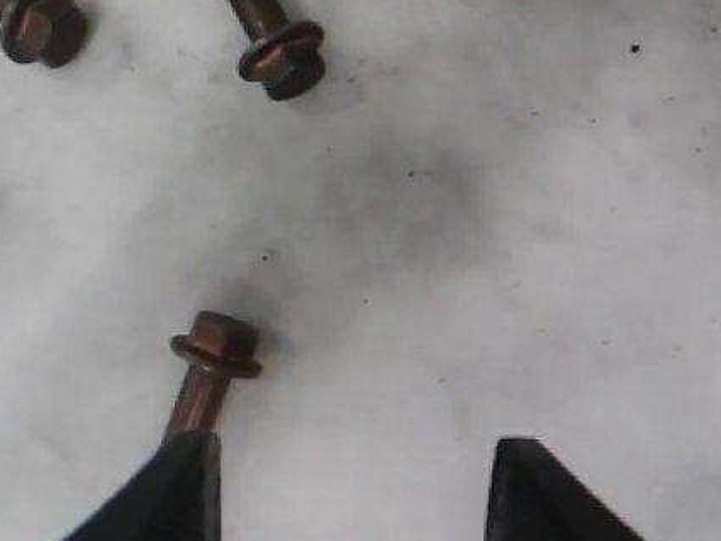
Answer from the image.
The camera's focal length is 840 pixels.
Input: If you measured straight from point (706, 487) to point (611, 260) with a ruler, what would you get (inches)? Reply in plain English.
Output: ~2.1 inches
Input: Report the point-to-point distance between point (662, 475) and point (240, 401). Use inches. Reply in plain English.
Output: Close to 3.7 inches.
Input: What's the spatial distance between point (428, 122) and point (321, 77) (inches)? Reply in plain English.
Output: 1.0 inches or so.
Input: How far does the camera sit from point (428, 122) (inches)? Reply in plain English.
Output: It's 7.4 inches away.
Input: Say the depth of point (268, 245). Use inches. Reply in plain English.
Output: Close to 7.4 inches.
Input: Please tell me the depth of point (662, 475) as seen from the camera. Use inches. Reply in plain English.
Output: Roughly 7.3 inches.
